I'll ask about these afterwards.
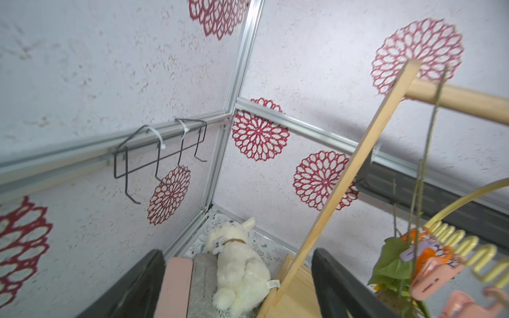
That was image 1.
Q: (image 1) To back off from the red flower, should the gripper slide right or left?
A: right
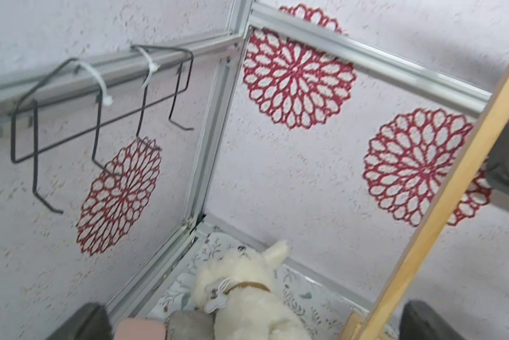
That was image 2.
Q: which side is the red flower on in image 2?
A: left
